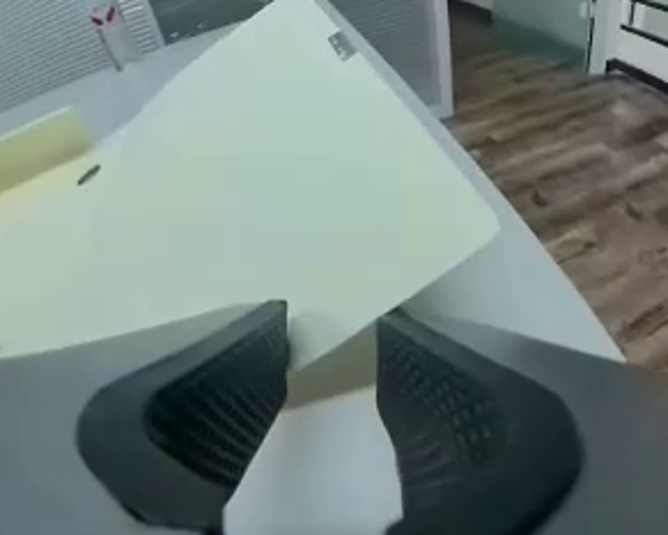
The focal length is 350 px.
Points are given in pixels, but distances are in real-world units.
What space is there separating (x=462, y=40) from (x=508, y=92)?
0.744 meters

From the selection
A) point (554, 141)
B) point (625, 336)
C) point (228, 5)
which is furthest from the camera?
point (554, 141)

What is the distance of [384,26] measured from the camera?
3.545ft

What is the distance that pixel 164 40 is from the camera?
0.987m

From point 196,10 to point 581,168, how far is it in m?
1.533

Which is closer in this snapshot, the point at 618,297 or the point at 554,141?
the point at 618,297

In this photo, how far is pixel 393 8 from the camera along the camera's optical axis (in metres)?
1.025

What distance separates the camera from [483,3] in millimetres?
1659

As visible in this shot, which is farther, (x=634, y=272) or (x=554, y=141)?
(x=554, y=141)

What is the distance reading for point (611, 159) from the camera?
105.9cm

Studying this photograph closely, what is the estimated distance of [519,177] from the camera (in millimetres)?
1129

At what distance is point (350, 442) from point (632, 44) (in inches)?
84.95

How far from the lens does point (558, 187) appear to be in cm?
106.5

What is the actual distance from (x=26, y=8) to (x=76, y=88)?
0.771 metres

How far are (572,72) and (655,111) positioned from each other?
0.493 metres

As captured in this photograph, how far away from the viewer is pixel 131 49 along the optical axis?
21.69 inches

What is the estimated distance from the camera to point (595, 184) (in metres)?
1.026

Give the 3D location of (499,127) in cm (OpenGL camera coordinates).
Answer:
(71.4, 55.5, -129.5)

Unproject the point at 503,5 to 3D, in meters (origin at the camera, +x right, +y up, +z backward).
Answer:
(1.061, 1.493, -1.531)

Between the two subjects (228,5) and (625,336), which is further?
(228,5)

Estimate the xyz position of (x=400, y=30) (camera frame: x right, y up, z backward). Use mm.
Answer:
(267, 895, -1102)

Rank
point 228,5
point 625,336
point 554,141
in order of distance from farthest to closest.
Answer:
1. point 554,141
2. point 228,5
3. point 625,336

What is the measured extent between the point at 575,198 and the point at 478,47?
4.374 ft
